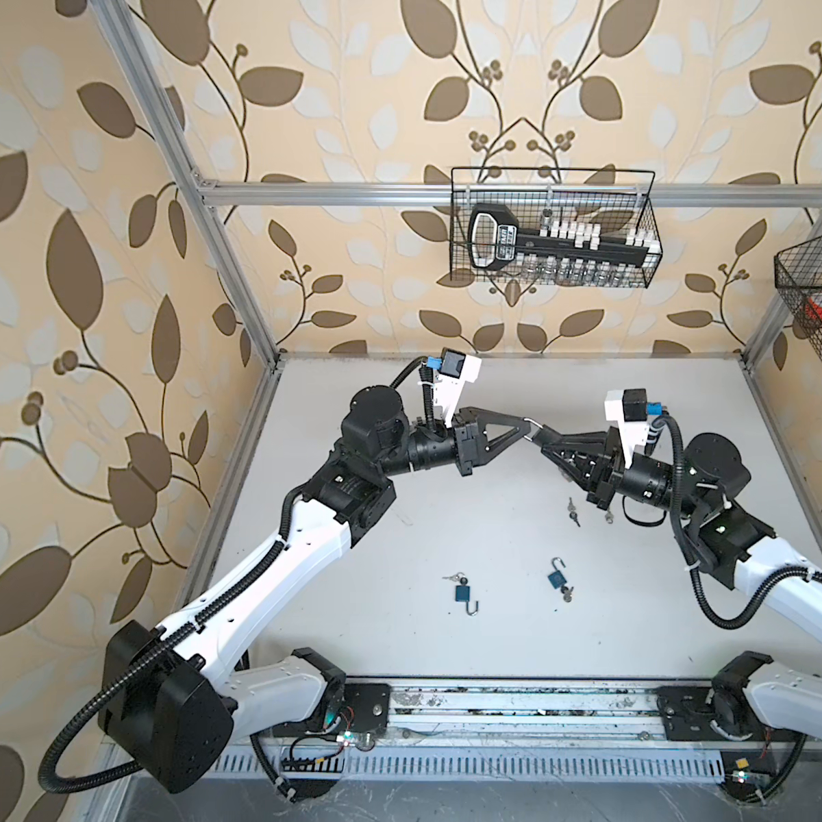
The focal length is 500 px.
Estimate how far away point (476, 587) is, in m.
0.875
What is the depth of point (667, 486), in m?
0.608
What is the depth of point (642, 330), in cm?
121.1
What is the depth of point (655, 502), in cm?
62.9
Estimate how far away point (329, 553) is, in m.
0.519
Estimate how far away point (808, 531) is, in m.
0.946
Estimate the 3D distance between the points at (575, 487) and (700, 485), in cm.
15.7
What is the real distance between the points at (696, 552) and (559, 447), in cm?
19.7
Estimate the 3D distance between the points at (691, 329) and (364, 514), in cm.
94.3
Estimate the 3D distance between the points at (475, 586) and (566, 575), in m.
0.162
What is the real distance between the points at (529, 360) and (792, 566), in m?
0.796
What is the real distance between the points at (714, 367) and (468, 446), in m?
0.865
